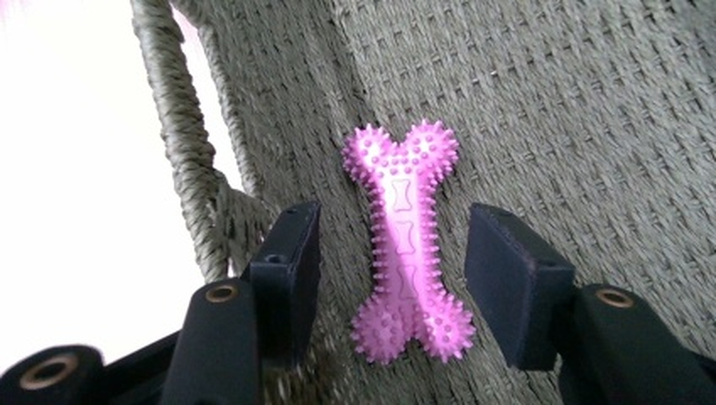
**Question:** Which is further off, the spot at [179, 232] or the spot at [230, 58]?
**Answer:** The spot at [179, 232], I'd say.

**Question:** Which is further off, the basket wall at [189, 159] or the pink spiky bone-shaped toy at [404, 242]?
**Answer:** The pink spiky bone-shaped toy, I'd say.

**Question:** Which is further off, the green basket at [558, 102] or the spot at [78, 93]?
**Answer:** The spot at [78, 93], I'd say.

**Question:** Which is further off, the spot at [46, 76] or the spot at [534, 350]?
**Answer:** The spot at [46, 76], I'd say.

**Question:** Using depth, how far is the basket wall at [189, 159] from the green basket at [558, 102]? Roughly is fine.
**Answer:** Looks like 19 cm.

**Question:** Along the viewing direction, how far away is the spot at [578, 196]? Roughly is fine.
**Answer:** 19 cm, roughly.

